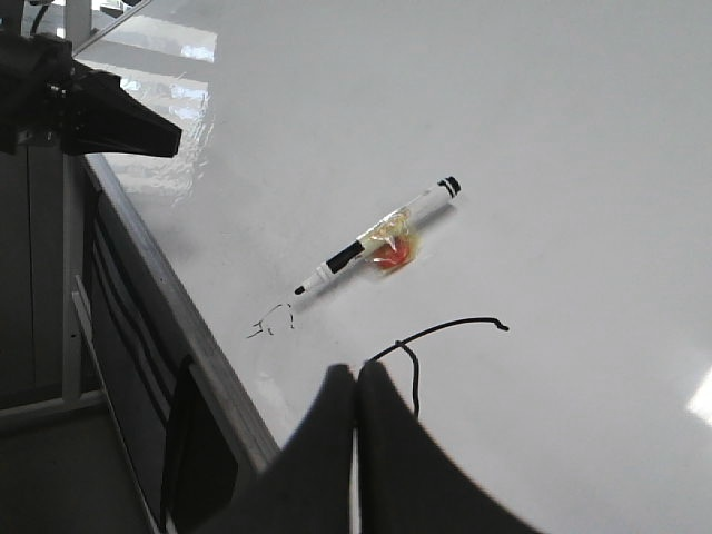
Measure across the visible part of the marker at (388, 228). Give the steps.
Physical span ≈ 14.4 cm
Endpoints: (297, 288), (457, 183)
Apparent span = √((457 − 297)² + (288 − 183)²) = 191 px
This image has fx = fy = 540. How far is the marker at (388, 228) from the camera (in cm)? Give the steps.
Depth = focal length × physical span ÷ apparent span = 540 × 14.4 ÷ 191 = 40.7 cm
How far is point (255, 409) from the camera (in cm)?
36.6
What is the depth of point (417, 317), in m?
0.361
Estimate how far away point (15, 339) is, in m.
1.133
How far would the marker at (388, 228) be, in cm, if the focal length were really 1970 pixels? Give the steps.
Depth = focal length × physical span ÷ apparent span = 1970 × 14.4 ÷ 191 = 148.5 cm
